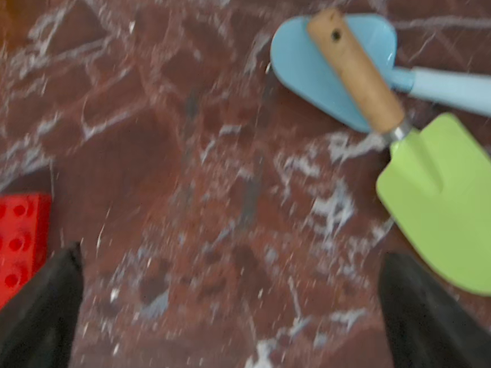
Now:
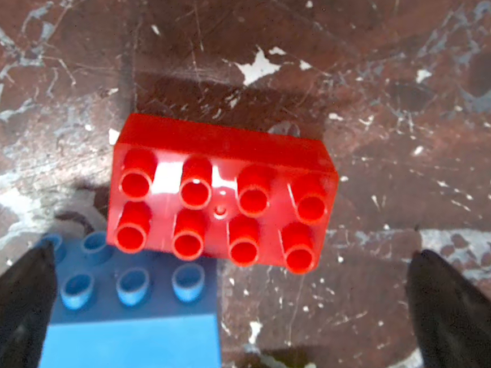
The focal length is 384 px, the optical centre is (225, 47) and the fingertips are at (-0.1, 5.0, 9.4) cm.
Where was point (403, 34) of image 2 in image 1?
[101, 271]
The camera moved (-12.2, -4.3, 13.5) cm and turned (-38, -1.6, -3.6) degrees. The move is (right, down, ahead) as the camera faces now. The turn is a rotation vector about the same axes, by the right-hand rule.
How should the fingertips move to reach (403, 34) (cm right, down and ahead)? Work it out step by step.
In image 1: (101, 271)
Lens distortion: small
Without the rotation = (101, 271) rotated by (38, 1.6, 3.6) degrees = (123, -12)
Parallax in x = 123 - 403 = -280 px
Pixels from centre = 123 - 225 = -102 px
Depth = (focal length * move right - pixels from centre * move ahead) / parallax = (384 * (-12.2) - (-102) * 13.5) / (-280) = (-4684.8 - (-1377)) / (-280) = -3307.8 / (-280) = 11.8 cm
Right of the camera = (x - centre x) * depth / focal length = (403 - 225) * 11.8 / 384 = 5.5 cm
Down from the camera = (y - centre y) * depth / focal length = (34 - 47) * 11.8 / 384 = -0.4 cm
Offset = (right, down, depth) - fingertips = (5.5, -0.4, 11.8) - (-0.1, 5.0, 9.4) = (5.6, -5.4, 2.4) cm
If I closed now, would that point be between the fingertips? no
